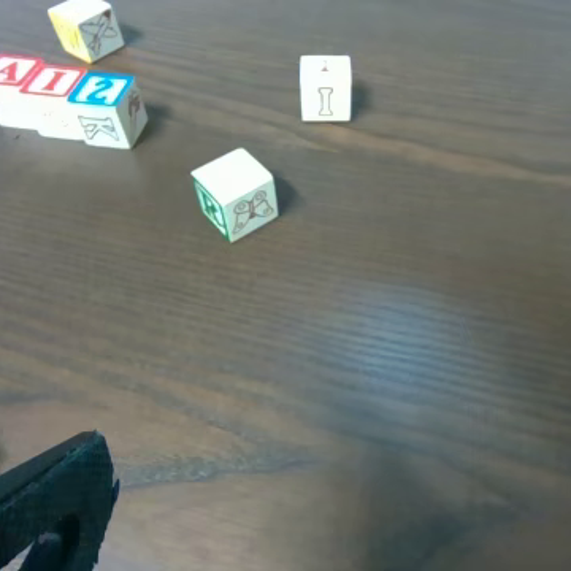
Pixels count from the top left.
width across the pale block at <324, 70>:
3.0 cm
the pale block at <324, 70> camera distance:
30.3 cm
camera depth of the red-lettered block at <11, 68>:
29.6 cm
